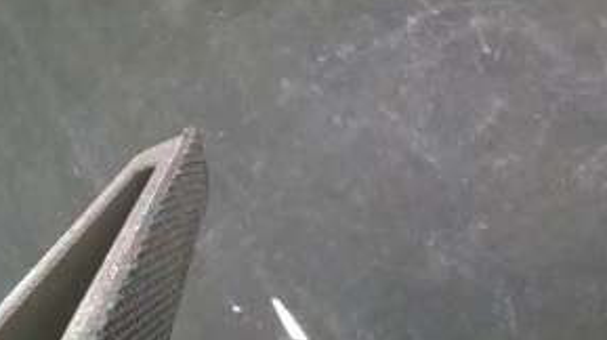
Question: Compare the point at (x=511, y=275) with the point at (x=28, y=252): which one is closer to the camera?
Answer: The point at (x=511, y=275).

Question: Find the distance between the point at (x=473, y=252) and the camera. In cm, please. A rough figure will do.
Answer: 25 cm.

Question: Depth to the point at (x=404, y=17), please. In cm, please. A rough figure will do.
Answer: 29 cm.

